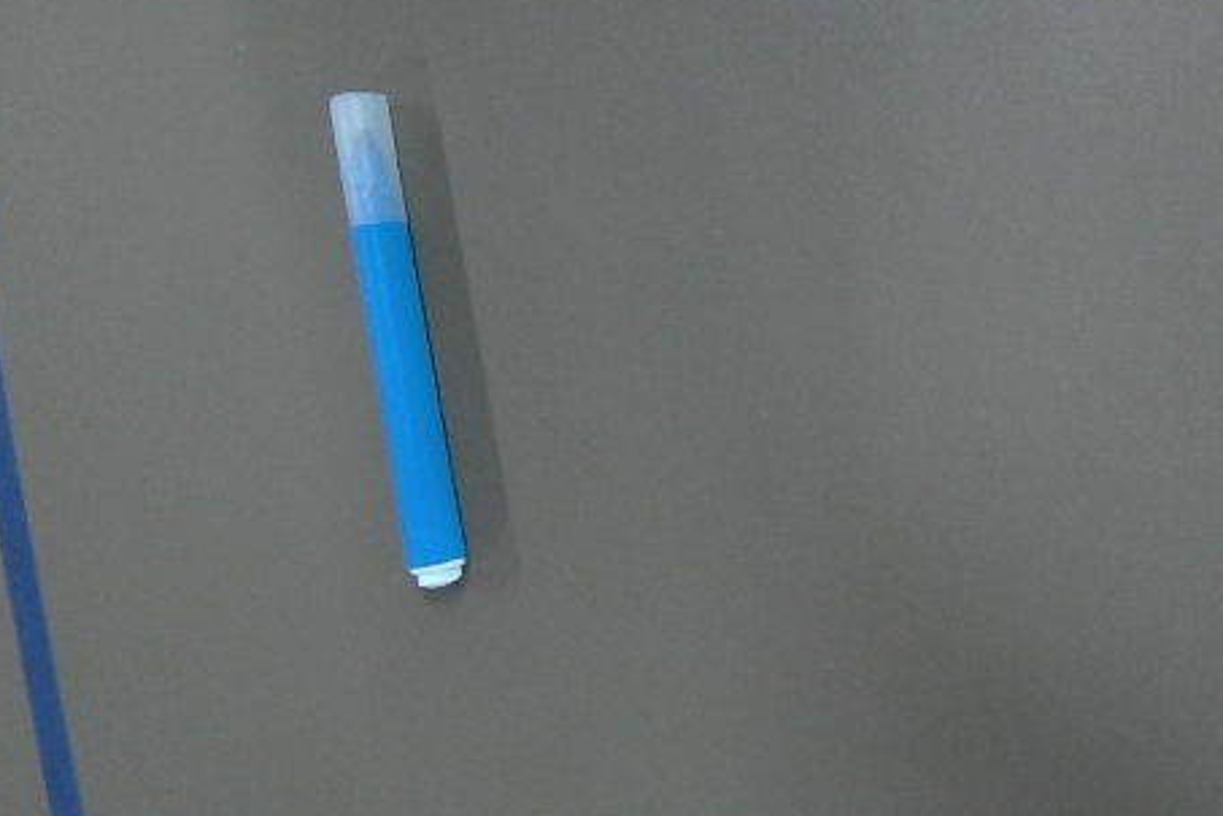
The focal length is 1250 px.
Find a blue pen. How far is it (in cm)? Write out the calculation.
Location: (433, 544)
Edges: (358, 93), (440, 583)
Span in the image = √((440 − 358)² + (583 − 93)²) = 497 px
Actual span ≈ 13.3 cm
Distance = focal length × actual span / span in the image = 1250 × 13.3 / 497 = 33.5 cm
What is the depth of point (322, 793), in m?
0.348
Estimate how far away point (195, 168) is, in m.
0.351
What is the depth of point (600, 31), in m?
0.335
